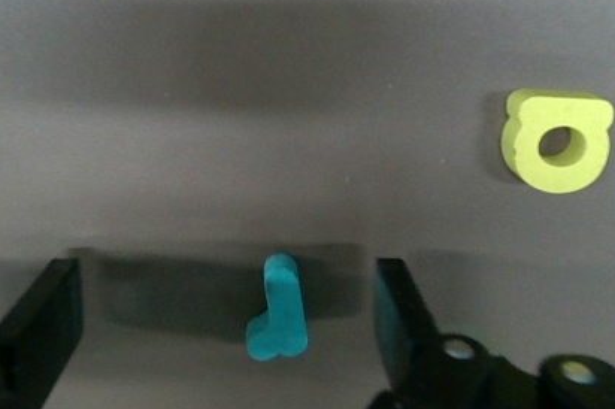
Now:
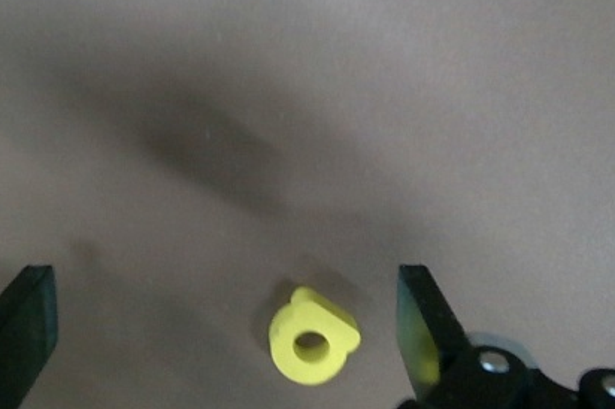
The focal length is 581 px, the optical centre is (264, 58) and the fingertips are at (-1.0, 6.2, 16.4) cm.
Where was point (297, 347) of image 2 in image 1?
[544, 156]
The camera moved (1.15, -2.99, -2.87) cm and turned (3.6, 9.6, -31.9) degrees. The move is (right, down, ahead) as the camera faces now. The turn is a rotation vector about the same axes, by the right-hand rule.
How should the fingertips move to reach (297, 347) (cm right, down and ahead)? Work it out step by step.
In image 1: (544, 156)
Lens distortion: small
Corrected for the turn = (544, 156) rotated by (-3.6, -9.6, 31.9) degrees = (342, 290)
Parallax in y = 290 - 347 = -57 px
Pixels from centre = 290 - 58 = 232 px
Depth = (focal length * move down - pixels from centre * move ahead) / parallax = (581 * (-2.99) - 232 * (-2.87)) / (-57) = (-1737.19 - (-665.84)) / (-57) = -1071.35 / (-57) = 18.8 cm
Right of the camera = (x - centre x) * depth / focal length = (297 - 264) * 18.8 / 581 = 1.1 cm
Down from the camera = (y - centre y) * depth / focal length = (347 - 58) * 18.8 / 581 = 9.4 cm
From the fingertips = (right, down, depth) - fingertips = (1.1, 9.4, 18.8) - (-1.0, 6.2, 16.4) = (2.1, 3.2, 2.4) cm
Between the fingers? no
